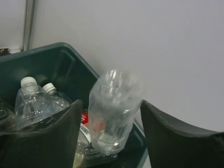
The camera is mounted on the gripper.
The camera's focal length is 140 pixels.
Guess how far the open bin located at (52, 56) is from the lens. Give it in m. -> About 0.315 m
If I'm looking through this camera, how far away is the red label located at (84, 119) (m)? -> About 0.336 m
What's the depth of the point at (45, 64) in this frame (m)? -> About 0.318 m
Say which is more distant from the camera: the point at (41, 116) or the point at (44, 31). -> The point at (44, 31)
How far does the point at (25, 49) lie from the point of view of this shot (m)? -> About 0.628 m
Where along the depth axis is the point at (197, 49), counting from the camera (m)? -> About 0.225 m
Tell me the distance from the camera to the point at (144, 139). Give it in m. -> About 0.308 m
